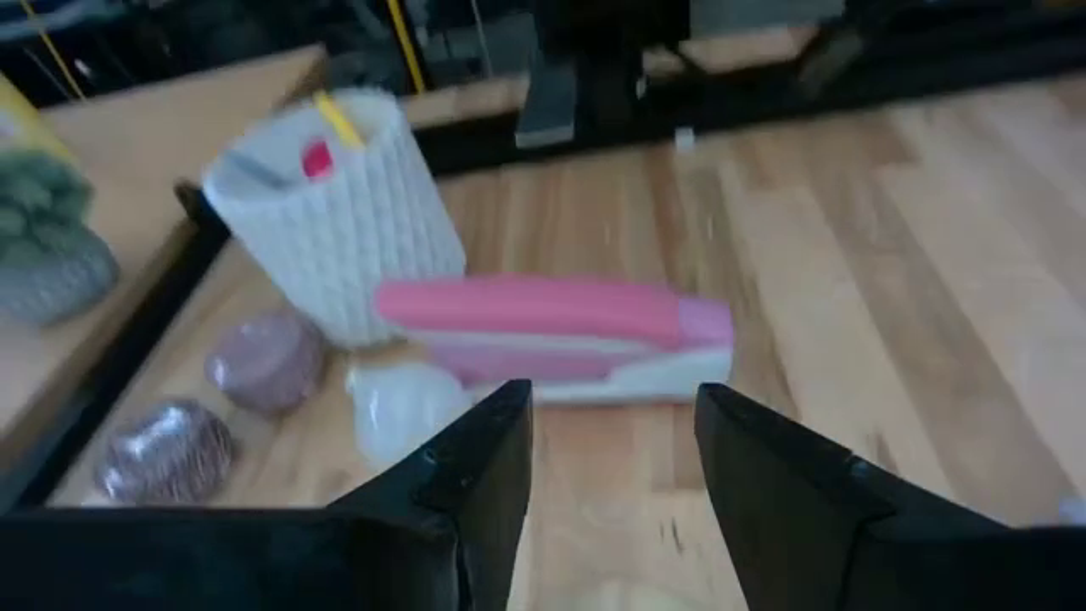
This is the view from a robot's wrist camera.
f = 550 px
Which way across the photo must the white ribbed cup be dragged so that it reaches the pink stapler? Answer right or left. Right.
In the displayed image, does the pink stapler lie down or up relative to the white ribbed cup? Down.
